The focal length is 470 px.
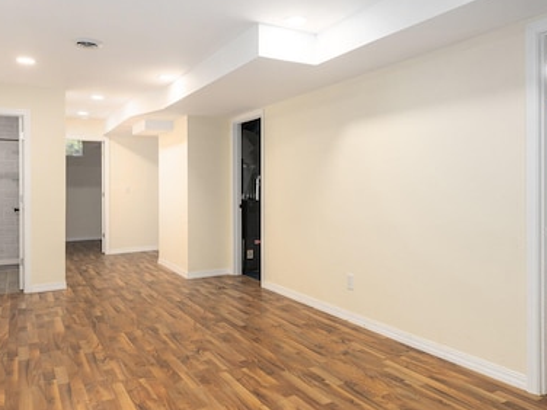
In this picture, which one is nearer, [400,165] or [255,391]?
[255,391]

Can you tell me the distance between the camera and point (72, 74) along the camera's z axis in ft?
16.8

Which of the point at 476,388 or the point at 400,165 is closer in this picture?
the point at 476,388

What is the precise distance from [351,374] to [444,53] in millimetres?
2302

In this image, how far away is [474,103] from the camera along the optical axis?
311cm

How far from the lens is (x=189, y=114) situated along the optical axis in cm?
628

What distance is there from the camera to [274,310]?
4.74 metres

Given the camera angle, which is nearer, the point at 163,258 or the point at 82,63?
the point at 82,63

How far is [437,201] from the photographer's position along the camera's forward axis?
11.2ft

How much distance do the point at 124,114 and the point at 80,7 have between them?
3.96m

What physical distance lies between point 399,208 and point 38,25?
3.09 meters

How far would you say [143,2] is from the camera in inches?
123

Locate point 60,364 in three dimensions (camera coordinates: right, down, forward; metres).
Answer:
(-1.48, 1.10, 3.34)

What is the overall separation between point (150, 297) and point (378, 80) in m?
3.36

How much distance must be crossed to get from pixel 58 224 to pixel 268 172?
8.56ft

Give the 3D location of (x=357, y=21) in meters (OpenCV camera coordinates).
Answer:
(0.59, -1.30, 3.30)

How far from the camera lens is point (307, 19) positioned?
3435 mm

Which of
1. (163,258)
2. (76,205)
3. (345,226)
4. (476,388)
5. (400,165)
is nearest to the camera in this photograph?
(476,388)

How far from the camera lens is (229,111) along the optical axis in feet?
19.9

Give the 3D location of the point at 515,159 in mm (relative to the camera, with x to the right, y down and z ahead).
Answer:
(1482, -281, 2861)

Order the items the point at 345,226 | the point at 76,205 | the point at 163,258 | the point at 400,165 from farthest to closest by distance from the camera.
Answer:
the point at 76,205 > the point at 163,258 > the point at 345,226 > the point at 400,165

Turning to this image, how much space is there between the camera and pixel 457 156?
3249 mm

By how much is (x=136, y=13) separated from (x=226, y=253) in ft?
12.8
